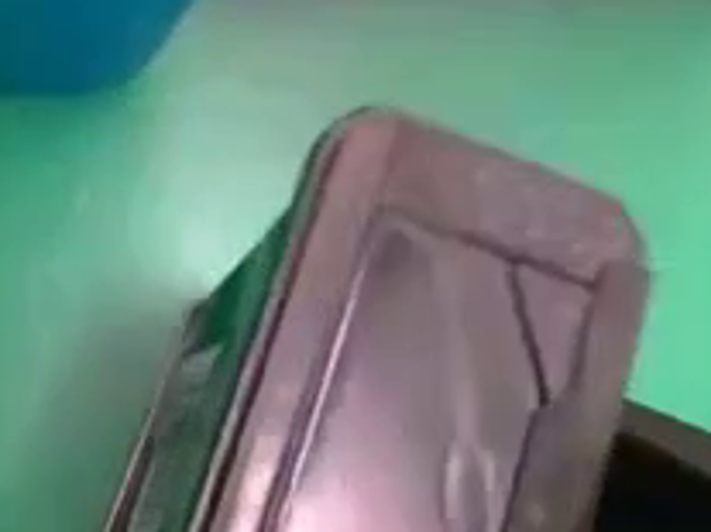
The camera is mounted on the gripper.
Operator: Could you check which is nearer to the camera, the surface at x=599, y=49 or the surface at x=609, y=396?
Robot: surface at x=609, y=396
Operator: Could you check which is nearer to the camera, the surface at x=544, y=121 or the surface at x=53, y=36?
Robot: surface at x=53, y=36
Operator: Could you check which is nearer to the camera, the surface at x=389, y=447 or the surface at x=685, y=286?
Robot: surface at x=389, y=447
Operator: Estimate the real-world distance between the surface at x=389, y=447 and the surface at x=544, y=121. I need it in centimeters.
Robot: 12.2
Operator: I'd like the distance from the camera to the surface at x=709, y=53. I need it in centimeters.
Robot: 22.0
